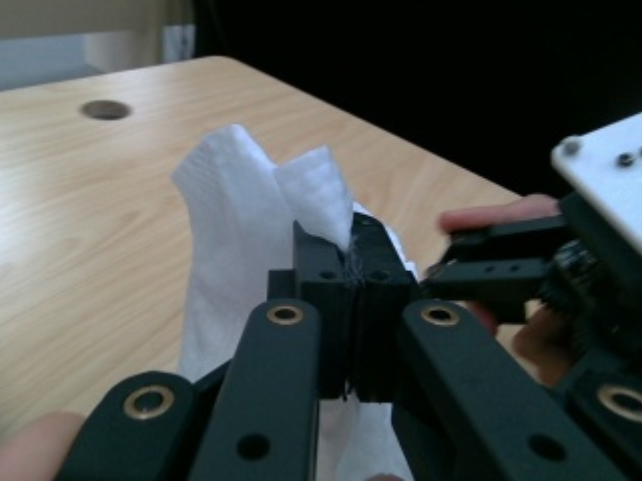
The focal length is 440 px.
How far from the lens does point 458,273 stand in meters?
0.199

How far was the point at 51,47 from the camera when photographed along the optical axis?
1.649 meters

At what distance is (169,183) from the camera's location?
0.358 m

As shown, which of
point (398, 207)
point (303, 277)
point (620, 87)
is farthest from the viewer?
point (620, 87)

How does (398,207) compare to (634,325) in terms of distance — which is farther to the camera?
(398,207)

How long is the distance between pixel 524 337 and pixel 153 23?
1.808m

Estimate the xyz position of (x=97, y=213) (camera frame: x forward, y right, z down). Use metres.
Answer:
(0.310, -0.165, -0.020)

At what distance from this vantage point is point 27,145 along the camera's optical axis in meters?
0.356

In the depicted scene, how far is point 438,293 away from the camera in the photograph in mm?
203

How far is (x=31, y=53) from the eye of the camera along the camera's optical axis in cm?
158.8

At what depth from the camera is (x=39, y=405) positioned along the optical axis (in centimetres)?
19.6

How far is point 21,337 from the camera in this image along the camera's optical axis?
221 millimetres

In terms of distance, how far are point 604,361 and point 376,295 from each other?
0.396ft

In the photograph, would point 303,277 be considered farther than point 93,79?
No

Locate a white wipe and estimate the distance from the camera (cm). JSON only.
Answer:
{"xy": [253, 215], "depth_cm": 12.8}

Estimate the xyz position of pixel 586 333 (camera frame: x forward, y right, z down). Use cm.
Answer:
(16.7, 9.8, 3.4)

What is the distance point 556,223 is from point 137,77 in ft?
1.613

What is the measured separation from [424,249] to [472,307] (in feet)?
0.534
